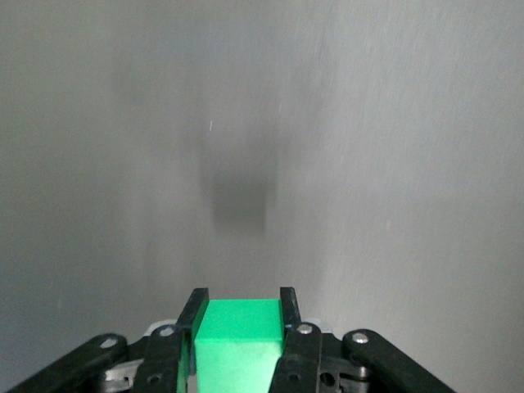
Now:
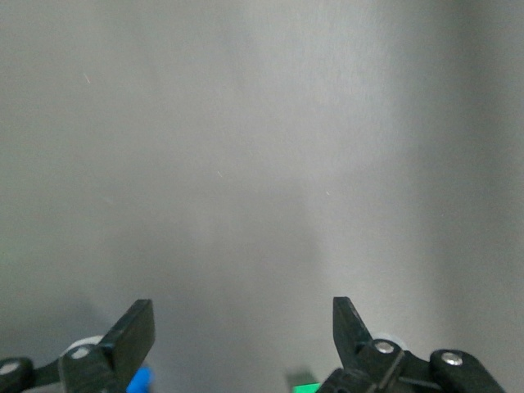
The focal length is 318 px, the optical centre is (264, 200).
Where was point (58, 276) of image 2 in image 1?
out of view
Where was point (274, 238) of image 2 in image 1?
[269, 275]
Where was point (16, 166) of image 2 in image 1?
out of view
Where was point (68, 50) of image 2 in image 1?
out of view
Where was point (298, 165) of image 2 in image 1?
[355, 169]
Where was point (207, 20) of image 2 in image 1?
out of view
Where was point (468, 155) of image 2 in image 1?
out of view
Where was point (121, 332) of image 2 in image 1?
on the gripper
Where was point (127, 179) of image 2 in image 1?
[36, 87]
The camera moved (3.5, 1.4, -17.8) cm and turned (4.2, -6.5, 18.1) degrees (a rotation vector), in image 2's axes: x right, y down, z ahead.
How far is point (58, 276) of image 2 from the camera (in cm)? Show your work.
Same point in image 1: out of view, so can't triangulate
Depth by eye ~ 45.7 cm
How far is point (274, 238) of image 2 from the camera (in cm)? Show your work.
Same point in image 1: (269, 275)
Lens distortion: small
With the camera's turn undone = (269, 275) rotated by (-4.2, 6.5, -18.1) degrees = (333, 290)
Disparity in x = 333 - 274 = 59 px
Pixels from centre = 333 - 264 = 69 px
Depth = (focal length * move right - pixels from centre * move ahead) / disparity = (318 * 3.5 - 69 * (-17.8)) / 59 = (1113 - (-1228.2)) / 59 = 2341.2 / 59 = 39.7 cm
